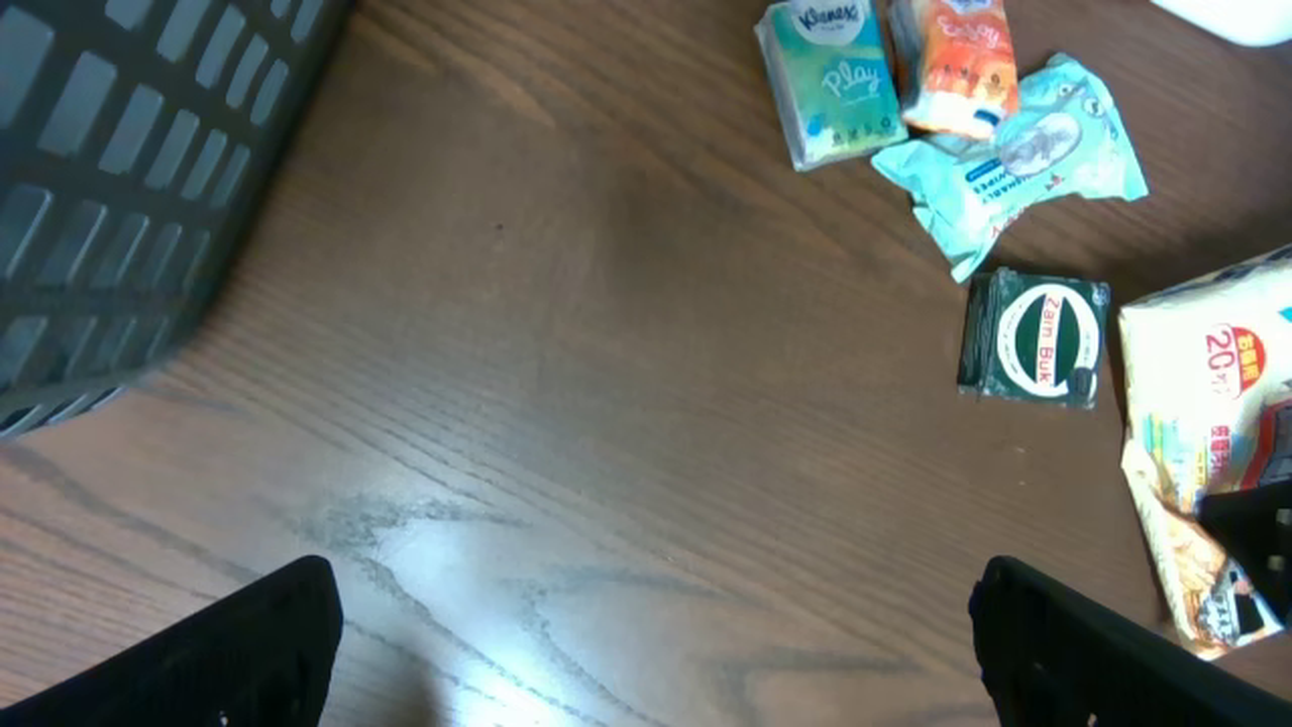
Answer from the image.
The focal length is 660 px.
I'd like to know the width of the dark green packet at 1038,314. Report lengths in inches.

My estimate is 2.5 in.

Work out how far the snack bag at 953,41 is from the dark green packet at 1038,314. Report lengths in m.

approx 0.136 m

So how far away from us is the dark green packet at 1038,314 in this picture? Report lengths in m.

The depth is 0.322 m.

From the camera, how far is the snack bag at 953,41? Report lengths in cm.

Maybe 28.8 cm.

